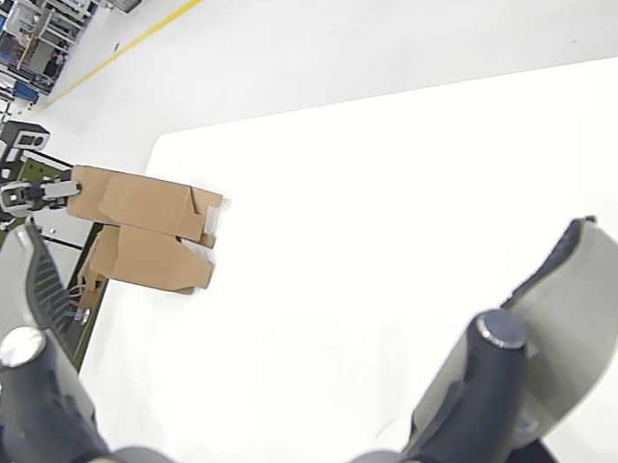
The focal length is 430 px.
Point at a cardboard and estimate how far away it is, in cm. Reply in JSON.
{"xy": [113, 198], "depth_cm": 60.5}
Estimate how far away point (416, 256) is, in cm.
35.6
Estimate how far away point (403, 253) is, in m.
0.367
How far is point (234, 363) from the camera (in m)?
0.483
